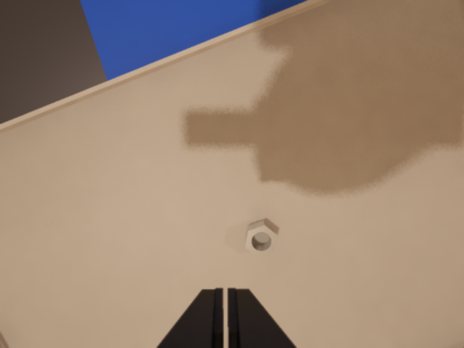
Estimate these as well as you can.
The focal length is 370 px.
how much distance between gripper fingers and the tray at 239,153
a. 4.2 inches
b. 2.2 inches
a
Is it the spot at 419,263 or the nut that's closer to the gripper fingers?
a. the spot at 419,263
b. the nut
b
Which direction, left or right, aligns the end effector with the spot at 188,11?
a. right
b. left
b
